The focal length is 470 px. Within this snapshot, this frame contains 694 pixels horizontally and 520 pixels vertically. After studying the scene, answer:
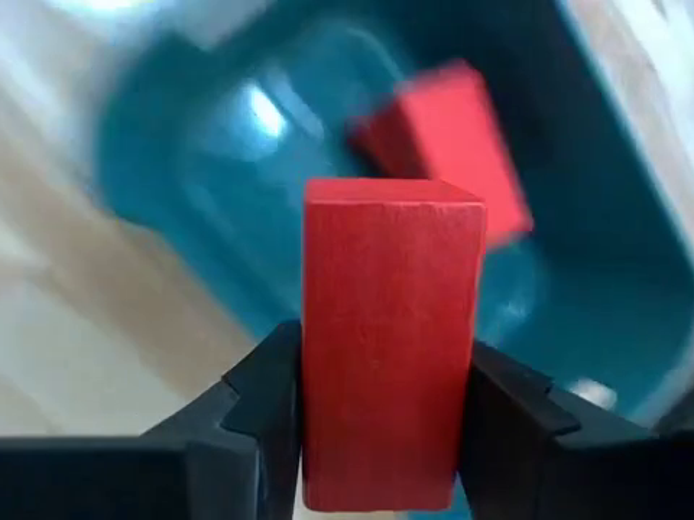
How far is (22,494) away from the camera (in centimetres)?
3.5

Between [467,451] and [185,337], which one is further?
[185,337]

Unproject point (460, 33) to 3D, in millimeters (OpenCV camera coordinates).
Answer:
(43, -87, 182)

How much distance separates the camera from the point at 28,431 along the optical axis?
0.19 metres

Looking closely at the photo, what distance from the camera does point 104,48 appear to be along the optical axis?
0.573ft

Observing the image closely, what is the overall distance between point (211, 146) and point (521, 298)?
0.17m

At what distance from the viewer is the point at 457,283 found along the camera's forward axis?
3.00 inches

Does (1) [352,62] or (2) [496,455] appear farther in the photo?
(1) [352,62]

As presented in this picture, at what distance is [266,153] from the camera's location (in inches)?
7.94

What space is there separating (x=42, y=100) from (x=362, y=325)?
16.6cm

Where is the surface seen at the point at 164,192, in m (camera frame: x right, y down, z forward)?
(-0.076, -0.028, 0.191)

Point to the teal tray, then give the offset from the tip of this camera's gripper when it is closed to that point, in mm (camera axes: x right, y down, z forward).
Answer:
[194, 172], offset (-70, -55, 84)

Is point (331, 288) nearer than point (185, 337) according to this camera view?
Yes

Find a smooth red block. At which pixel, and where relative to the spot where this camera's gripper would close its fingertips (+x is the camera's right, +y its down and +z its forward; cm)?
(392,275), offset (0.1, -1.7, -3.4)

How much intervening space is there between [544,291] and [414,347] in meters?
0.19

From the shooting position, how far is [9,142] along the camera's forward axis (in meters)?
0.17

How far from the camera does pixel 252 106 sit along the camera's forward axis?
19.6cm

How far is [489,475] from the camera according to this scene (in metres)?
0.08

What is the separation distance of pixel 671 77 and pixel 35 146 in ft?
1.03
